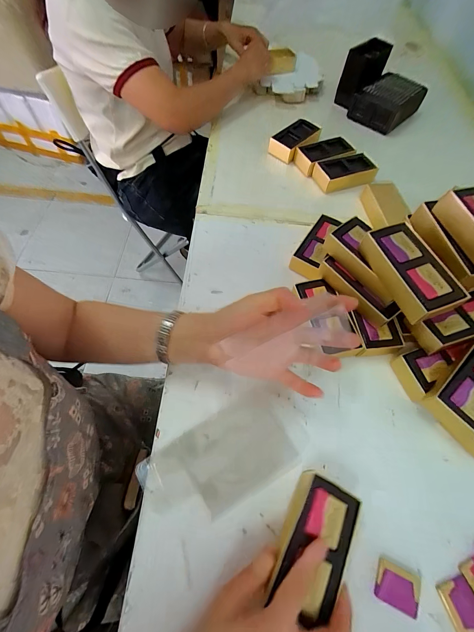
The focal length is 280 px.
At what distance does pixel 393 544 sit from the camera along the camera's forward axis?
0.950ft

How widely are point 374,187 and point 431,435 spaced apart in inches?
17.07

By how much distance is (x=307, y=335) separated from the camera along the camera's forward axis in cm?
29.9

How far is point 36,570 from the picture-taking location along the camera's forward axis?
0.203m

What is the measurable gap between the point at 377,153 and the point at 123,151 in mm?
653

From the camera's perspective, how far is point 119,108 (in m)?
0.693

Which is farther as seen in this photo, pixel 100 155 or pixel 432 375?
pixel 100 155

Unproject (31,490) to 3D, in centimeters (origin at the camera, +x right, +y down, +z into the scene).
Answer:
(-15.1, 12.9, 20.7)

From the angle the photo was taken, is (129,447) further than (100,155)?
No

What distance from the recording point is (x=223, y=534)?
0.286 metres

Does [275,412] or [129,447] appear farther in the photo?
[129,447]

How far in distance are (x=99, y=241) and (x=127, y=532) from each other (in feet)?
5.219

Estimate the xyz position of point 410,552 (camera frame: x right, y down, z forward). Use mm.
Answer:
(178, 243, 288)

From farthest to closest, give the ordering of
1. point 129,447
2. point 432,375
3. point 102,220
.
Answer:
point 102,220, point 129,447, point 432,375

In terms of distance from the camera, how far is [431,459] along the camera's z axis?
0.332 metres

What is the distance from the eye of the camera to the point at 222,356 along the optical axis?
281 mm

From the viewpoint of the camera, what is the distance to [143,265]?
1.263m

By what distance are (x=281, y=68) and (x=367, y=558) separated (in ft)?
3.222

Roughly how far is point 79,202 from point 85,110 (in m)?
1.120

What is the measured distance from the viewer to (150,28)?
28.98 inches

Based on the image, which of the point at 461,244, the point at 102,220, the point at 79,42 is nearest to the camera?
the point at 461,244

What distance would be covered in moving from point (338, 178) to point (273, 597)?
23.48 inches

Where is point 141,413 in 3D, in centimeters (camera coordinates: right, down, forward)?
(-17.6, 17.9, 51.4)
